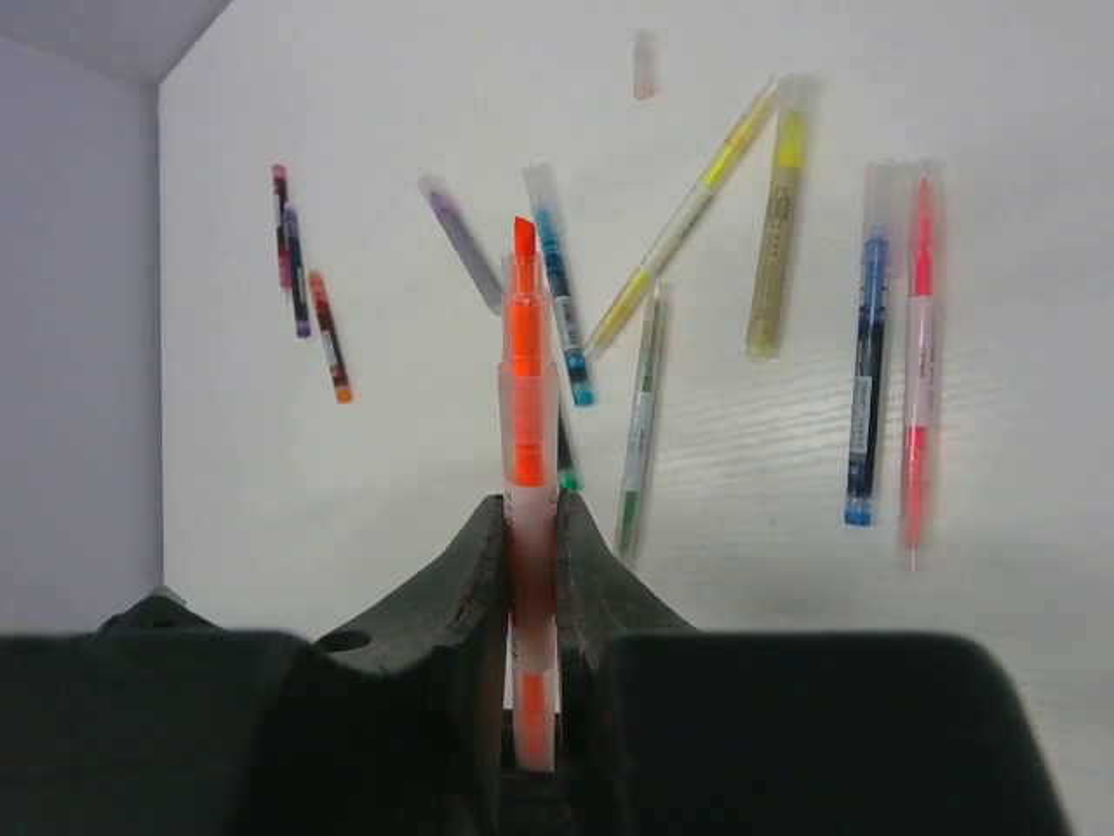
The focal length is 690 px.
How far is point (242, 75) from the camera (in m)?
0.642
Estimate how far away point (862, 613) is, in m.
0.265
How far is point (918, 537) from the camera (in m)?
0.250
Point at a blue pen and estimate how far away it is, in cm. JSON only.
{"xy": [540, 178], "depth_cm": 38.6}
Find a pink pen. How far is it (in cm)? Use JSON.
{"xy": [926, 173], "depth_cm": 25.7}
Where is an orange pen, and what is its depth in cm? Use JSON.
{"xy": [528, 373], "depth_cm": 12.5}
